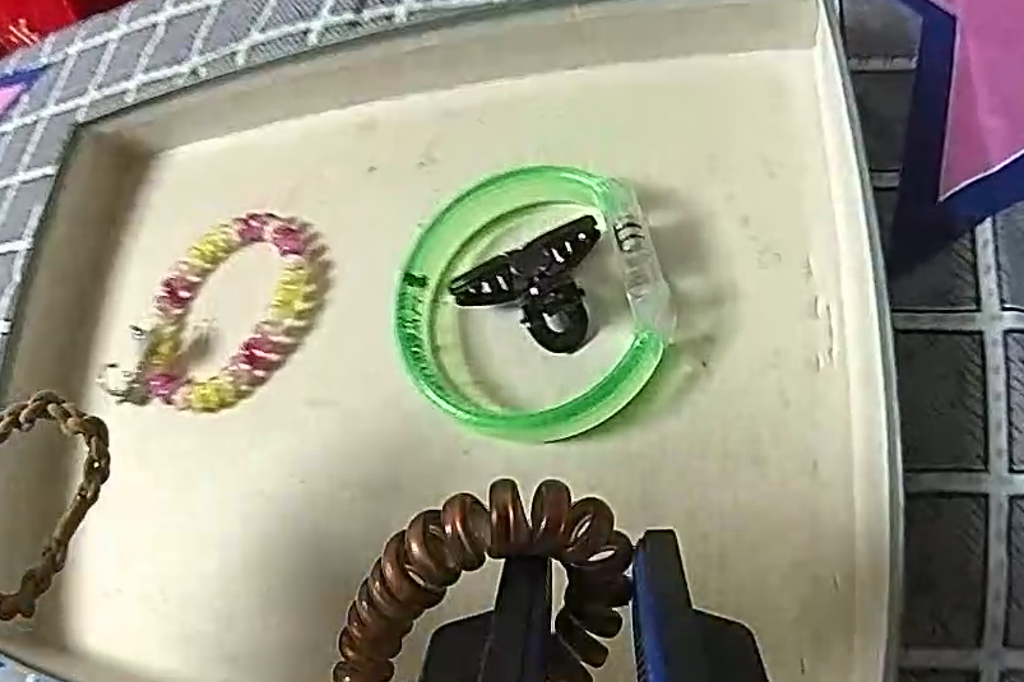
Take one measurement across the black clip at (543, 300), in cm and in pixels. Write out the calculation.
Physical size ≈ 3.0 cm
Endpoints: (519, 248), (567, 352)
Size in the image = √((567 - 519)² + (352 - 248)²) = 115 px
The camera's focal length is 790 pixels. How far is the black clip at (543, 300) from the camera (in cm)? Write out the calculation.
Depth = focal length · physical size / size in the image = 790 · 3.0 / 115 = 20.6 cm
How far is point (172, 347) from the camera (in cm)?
24.4
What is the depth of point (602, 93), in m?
0.236
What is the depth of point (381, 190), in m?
0.245
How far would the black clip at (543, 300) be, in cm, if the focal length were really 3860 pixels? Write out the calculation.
Depth = focal length · physical size / size in the image = 3860 · 3.0 / 115 = 100.7 cm
